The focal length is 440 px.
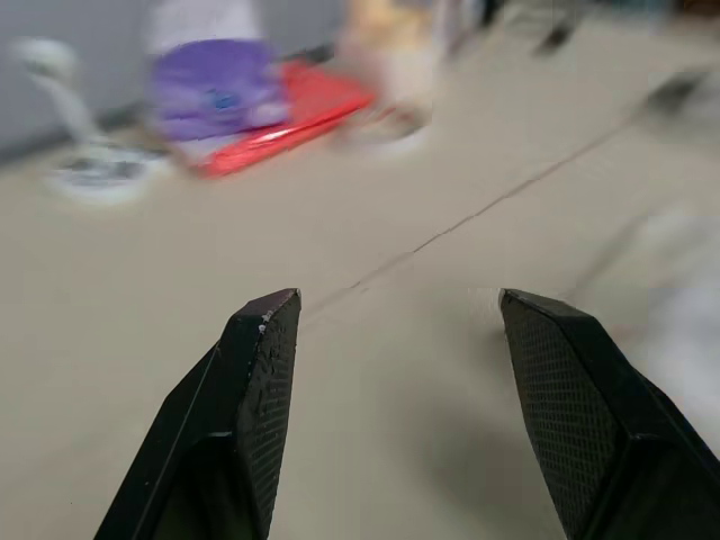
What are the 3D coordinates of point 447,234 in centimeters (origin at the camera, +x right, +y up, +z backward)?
(6.5, 2.7, -34.2)

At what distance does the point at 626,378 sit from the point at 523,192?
0.341 metres

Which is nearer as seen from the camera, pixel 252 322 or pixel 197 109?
pixel 252 322

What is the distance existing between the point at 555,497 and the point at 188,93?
17.17 inches

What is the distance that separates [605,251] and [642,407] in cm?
29.1

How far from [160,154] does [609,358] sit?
497mm

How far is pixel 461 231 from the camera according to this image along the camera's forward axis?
1.131 feet

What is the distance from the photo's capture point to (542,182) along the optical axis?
391mm

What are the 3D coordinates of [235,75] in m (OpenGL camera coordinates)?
(-0.121, 0.183, -0.415)

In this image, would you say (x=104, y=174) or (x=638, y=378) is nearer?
(x=638, y=378)

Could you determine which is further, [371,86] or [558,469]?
[371,86]

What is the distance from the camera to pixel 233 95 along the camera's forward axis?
1.330 feet

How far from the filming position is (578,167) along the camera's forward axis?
408 millimetres

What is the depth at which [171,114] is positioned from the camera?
1.332ft

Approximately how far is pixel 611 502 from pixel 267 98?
0.425 meters

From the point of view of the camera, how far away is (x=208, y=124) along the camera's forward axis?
0.401 metres

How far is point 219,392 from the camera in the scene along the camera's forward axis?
0.063 metres

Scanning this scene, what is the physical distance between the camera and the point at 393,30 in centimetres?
48.8

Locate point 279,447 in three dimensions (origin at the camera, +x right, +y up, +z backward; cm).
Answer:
(-1.4, -3.0, -7.5)

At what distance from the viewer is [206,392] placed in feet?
0.209

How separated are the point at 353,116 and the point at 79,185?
29.8 cm
